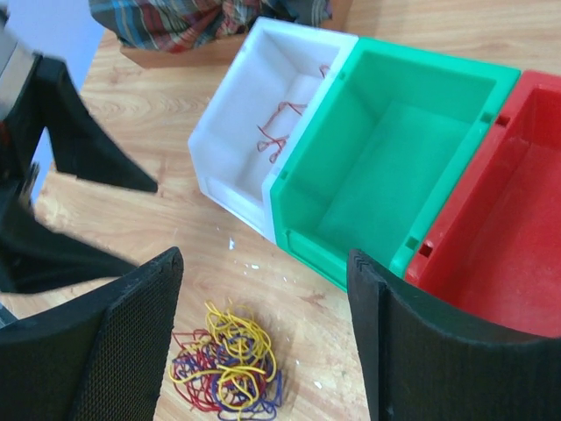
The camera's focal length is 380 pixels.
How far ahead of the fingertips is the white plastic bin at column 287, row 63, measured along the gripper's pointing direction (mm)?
296

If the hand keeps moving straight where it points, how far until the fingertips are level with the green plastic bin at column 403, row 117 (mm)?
200

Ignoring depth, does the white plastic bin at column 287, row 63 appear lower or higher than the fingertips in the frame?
higher

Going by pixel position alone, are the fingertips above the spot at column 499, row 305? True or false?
true

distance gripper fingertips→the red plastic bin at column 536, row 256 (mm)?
212

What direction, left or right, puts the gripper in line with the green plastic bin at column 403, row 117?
right

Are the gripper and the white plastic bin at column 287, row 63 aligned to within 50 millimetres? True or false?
false

